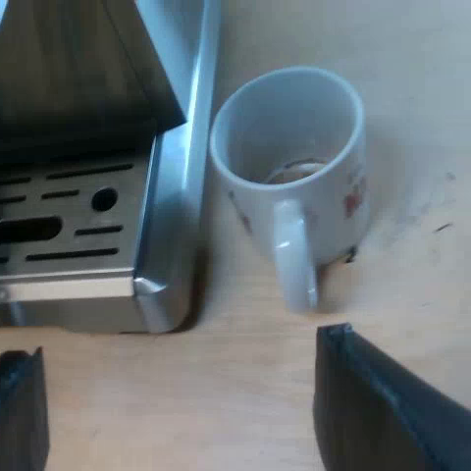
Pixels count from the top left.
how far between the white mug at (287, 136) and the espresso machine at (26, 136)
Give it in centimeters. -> 19.0 cm.
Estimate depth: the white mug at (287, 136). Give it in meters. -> 0.375 m.
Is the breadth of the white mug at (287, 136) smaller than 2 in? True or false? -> False.
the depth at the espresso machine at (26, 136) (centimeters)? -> 43.9 cm.
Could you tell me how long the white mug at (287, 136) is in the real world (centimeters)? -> 11.9 cm.
